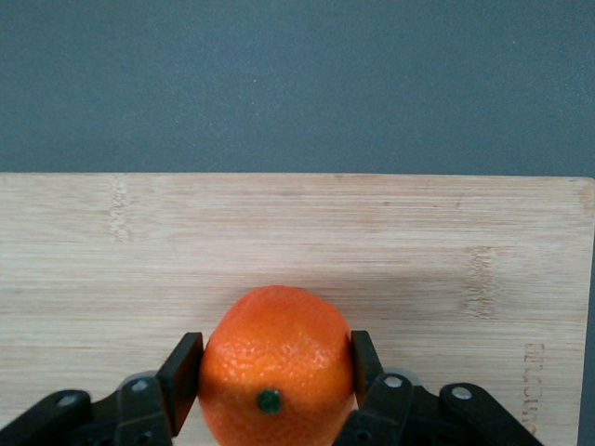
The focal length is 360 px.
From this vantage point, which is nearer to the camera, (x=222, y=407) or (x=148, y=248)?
(x=222, y=407)

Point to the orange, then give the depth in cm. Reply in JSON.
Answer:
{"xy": [277, 352], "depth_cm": 13.4}

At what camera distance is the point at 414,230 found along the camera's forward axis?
0.181 meters

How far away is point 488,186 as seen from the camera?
0.178 m

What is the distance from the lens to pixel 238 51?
188 millimetres

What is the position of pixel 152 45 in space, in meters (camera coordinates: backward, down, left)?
(-0.188, -0.096, 0.078)

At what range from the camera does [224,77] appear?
189 mm

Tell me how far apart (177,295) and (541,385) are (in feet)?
0.642

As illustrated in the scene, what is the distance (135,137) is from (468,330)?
20.2 cm

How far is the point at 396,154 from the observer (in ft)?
0.626

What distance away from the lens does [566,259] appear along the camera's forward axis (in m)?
0.180

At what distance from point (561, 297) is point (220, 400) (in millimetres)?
172

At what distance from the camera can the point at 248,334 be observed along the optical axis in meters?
0.140

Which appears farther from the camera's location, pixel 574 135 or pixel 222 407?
pixel 574 135

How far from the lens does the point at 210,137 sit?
0.629 feet

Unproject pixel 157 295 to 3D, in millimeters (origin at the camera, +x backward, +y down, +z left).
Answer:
(-187, 36, 74)

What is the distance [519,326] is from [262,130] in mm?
168
